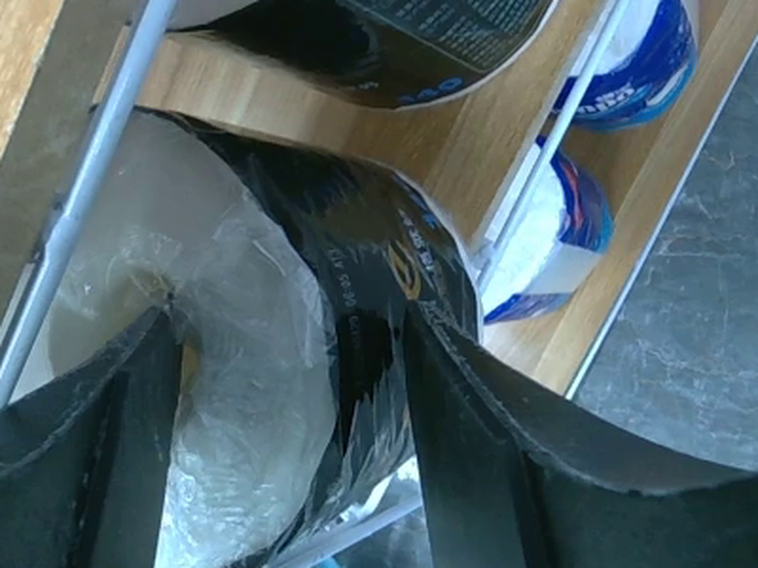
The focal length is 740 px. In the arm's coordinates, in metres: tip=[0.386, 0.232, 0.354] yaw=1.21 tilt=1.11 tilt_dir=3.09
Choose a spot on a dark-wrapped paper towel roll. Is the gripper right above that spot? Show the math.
Dark-wrapped paper towel roll: at (306, 381)
Where the gripper would land: (291, 315)
Error right in the image ≈ 0.015 m
Error up in the image ≈ -0.011 m
Image right, in the arm's axes = (cos(yaw), sin(yaw)) = (cos(1.21), sin(1.21)) = (0.353, 0.936)
Image up, in the arm's axes = (-sin(yaw), cos(yaw)) = (-0.936, 0.353)
Move = error right × image right + error up × image up = 0.015 × (0.353, 0.936) + (-0.011) × (-0.936, 0.353) = (0.016, 0.010) m
Target = tip + move = (0.386, 0.232) + (0.016, 0.010) = (0.402, 0.242) m
Distance to move = √(0.016² + 0.010²) = 0.019 m
Lined up (within 0.02 m)? 0.019 < 0.02, so yes
